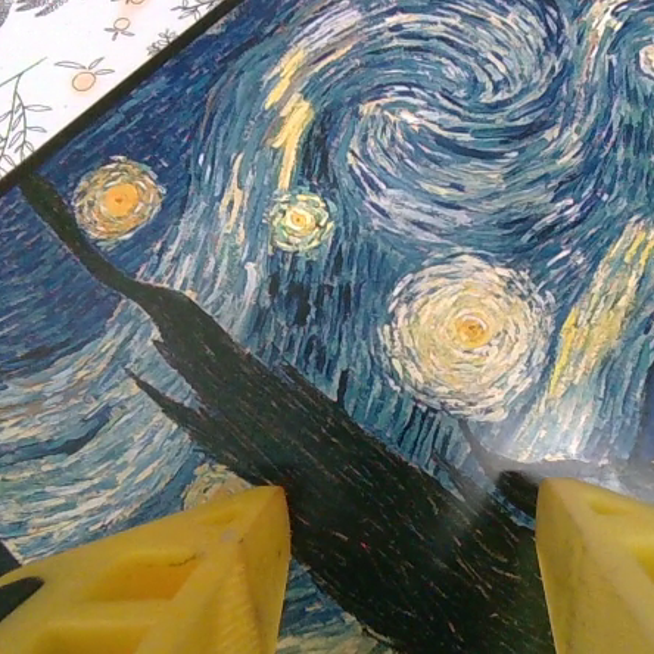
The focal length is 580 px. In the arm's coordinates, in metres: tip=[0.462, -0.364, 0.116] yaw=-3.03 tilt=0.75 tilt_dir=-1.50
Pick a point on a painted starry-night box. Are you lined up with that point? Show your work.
Painted starry-night box: at (454, 227)
Going straight down, the gripper lands at: (412, 509)
Offset right in the image ≈ 0.009 m
Offset up in the image ≈ 0.051 m
Image right, in the arm's axes = (cos(yaw), sin(yaw)) = (cos(-3.03), sin(-3.03)) = (-0.994, -0.111)
Image up, in the arm's axes = (-sin(yaw), cos(yaw)) = (0.111, -0.994)
Move = offset right * image right + offset up * image up = 0.009 * (-0.994, -0.111) + 0.051 * (0.111, -0.994) = (-0.003, -0.052) m
New position = tip + move = (0.462, -0.364) + (-0.003, -0.052) = (0.459, -0.416) m
Length of the move = sqrt((-0.003)^2 + (-0.052)^2) = 0.052 m
Lined up (within 0.02 m)? 0.052 >= 0.02, so no
